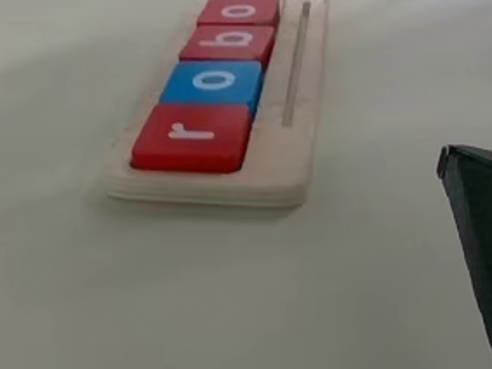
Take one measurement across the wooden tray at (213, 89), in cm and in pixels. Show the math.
Physical span ~ 6.2 cm
Edges: (149, 84), (320, 98)
Span in the image = sqrt((320 - 149)**2 + (98 - 84)**2) = 172 px
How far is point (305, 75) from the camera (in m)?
0.23
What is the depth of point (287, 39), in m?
0.26
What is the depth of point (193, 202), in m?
0.19
